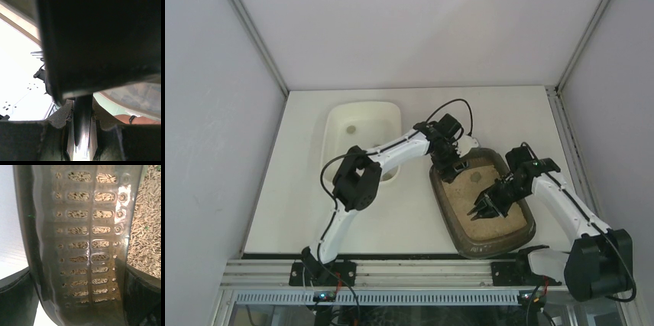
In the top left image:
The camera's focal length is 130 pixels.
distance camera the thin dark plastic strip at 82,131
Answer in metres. I'd estimate 0.100 metres.
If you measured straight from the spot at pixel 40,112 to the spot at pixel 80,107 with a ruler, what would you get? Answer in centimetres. approx 86.7 centimetres
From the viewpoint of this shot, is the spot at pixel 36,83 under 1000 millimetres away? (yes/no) Yes.
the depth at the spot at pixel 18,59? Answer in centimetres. Approximately 78.4 centimetres.
